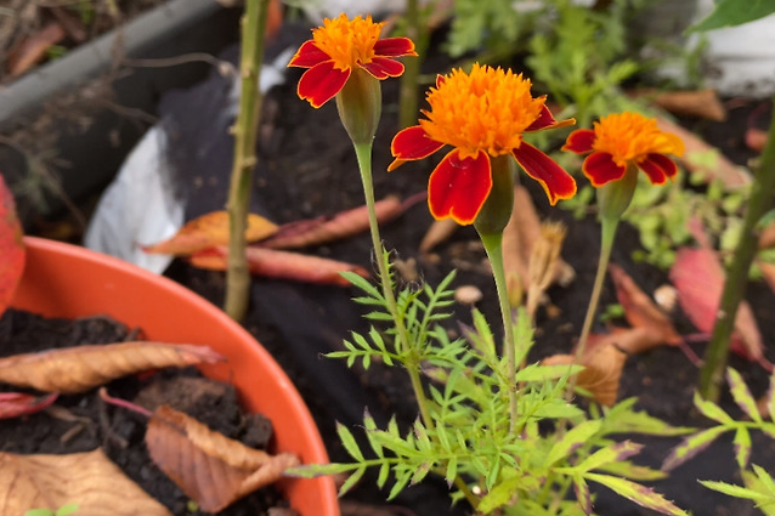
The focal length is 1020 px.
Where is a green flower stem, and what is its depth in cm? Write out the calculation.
Location: (388, 283)
Edge pixels: (356, 142), (429, 429)
Span in the image = √((429 − 356)² + (429 − 142)²) = 296 px
Actual span ≈ 6.5 cm
Distance = focal length × actual span / span in the image = 1020 × 6.5 / 296 = 22.4 cm
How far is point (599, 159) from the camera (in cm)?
23.9
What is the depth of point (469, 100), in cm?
18.8
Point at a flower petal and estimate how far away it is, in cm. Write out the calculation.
Location: (459, 187)
Edge pixels: (440, 219), (481, 152)
Span in the image = √((481 − 440)² + (219 − 152)²) = 79 px
Actual span ≈ 1.5 cm
Distance = focal length × actual span / span in the image = 1020 × 1.5 / 79 = 19.4 cm
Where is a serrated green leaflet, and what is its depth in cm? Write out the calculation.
Location: (638, 494)
Edge pixels: (587, 472), (686, 515)
Span in the image = √((686 − 587)² + (515 − 472)²) = 108 px
Actual span ≈ 2.4 cm
Distance = focal length × actual span / span in the image = 1020 × 2.4 / 108 = 22.7 cm
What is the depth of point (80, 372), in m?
0.330
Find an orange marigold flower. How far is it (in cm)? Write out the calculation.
Location: (477, 139)
Edge pixels: (388, 168), (572, 119)
Span in the image = √((572 − 388)² + (168 − 119)²) = 190 px
Actual span ≈ 3.6 cm
Distance = focal length × actual span / span in the image = 1020 × 3.6 / 190 = 19.3 cm
